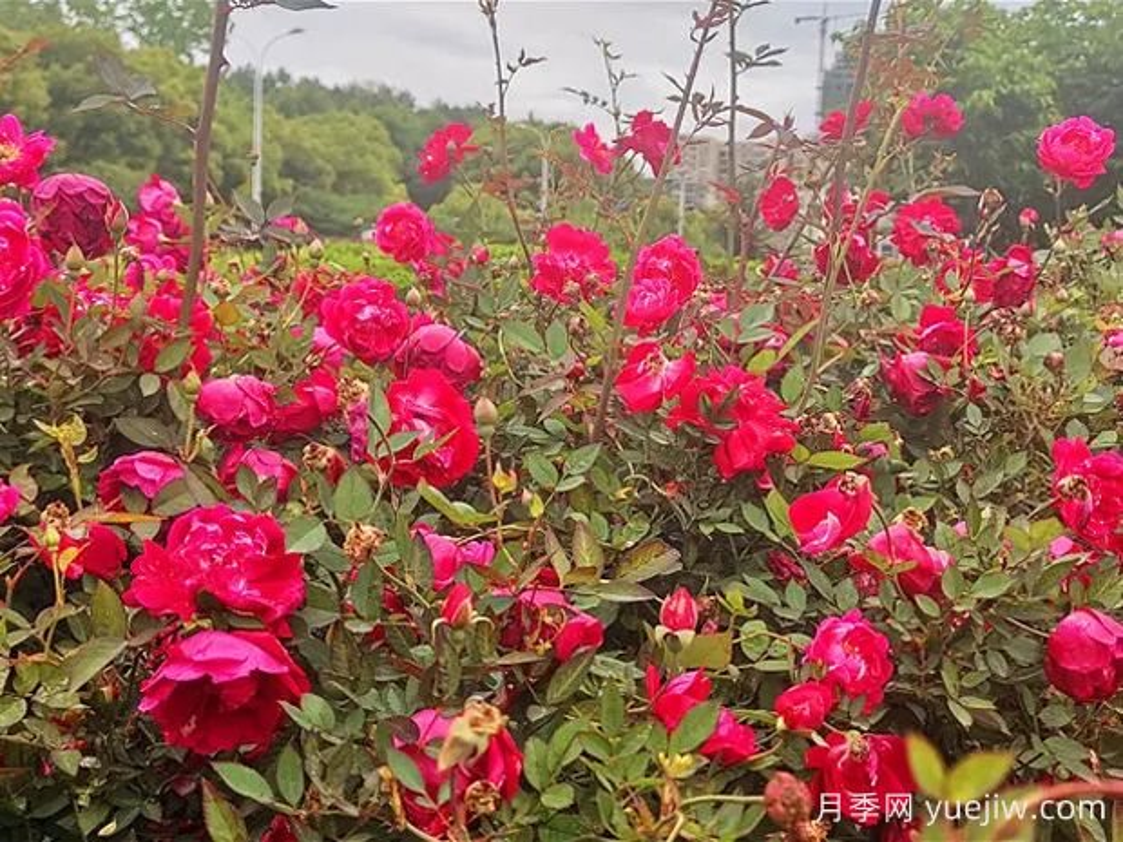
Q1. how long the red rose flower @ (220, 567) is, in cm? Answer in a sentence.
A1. Measured end to end, the red rose flower @ (220, 567) is approximately 8.0 centimeters.

